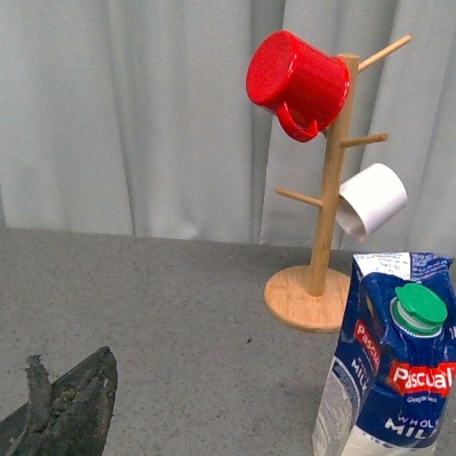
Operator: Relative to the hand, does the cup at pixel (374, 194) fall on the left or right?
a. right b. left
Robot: a.
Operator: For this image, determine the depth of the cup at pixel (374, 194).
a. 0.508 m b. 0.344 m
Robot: a.
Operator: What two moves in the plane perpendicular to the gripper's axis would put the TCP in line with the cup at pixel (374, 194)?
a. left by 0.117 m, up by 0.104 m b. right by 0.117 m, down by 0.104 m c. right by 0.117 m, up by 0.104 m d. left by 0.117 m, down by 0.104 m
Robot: b.
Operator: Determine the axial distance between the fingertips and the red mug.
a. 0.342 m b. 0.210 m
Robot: a.
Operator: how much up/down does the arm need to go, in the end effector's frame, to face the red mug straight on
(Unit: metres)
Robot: Up by 0.019 m.
